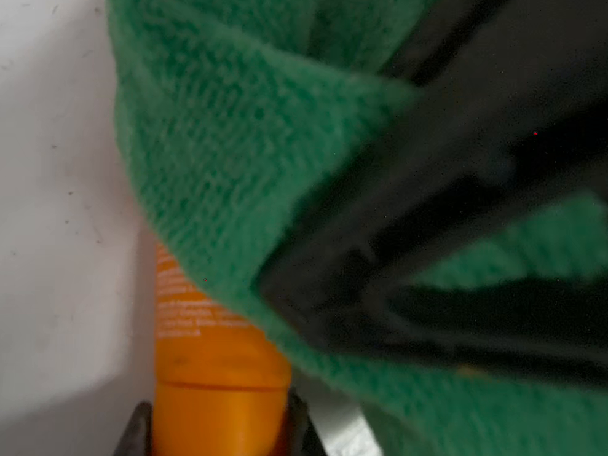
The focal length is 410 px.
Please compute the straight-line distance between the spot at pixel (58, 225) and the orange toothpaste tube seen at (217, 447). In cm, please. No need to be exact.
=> Roughly 6 centimeters in a straight line.
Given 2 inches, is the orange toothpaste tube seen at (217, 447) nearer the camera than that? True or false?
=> False.
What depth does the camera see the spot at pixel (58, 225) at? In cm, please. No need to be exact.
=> It's roughly 9 centimeters from the lens.
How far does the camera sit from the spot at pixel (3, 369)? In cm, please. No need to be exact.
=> That's 9 centimeters.
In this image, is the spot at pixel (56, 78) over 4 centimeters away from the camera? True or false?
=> True.
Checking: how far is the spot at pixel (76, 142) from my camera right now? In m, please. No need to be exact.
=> 0.10 meters or so.
